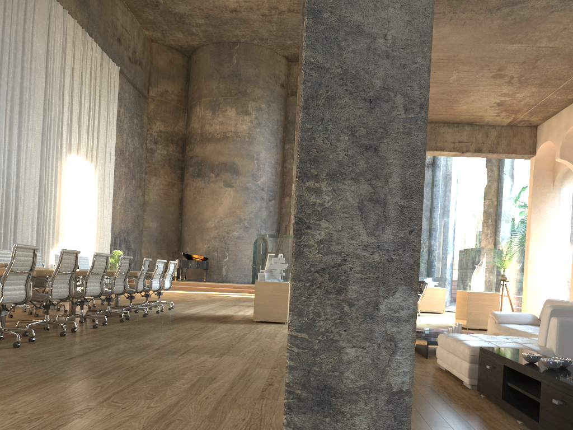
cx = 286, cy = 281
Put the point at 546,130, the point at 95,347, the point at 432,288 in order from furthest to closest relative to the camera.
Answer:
the point at 432,288
the point at 546,130
the point at 95,347

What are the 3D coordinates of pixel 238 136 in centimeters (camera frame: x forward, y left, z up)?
(2296, 226, 678)

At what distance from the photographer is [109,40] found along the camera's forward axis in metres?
18.8

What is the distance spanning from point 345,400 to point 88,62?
18407 millimetres

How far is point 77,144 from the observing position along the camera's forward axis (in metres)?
16.3

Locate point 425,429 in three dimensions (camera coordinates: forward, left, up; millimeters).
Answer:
(2860, -809, -858)

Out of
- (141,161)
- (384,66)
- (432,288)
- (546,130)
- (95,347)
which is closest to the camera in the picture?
(384,66)

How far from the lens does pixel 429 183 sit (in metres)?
15.6

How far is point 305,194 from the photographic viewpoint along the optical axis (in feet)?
5.65

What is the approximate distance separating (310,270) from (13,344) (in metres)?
4.20

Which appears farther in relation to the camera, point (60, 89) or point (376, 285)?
point (60, 89)

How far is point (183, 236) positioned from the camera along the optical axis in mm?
24269

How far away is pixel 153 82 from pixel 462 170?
14944 mm

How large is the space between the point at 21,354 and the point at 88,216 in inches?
555

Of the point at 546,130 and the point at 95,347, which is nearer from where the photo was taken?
the point at 95,347

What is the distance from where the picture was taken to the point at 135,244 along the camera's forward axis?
892 inches

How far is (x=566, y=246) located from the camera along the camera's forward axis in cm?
2762

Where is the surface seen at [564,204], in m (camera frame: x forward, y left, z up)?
(27.81, -15.74, 4.38)

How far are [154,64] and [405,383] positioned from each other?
82.4 ft

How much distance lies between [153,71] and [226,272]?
1023cm

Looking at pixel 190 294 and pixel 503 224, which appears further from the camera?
pixel 503 224

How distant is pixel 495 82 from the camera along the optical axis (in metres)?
7.26

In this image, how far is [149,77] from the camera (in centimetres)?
2324
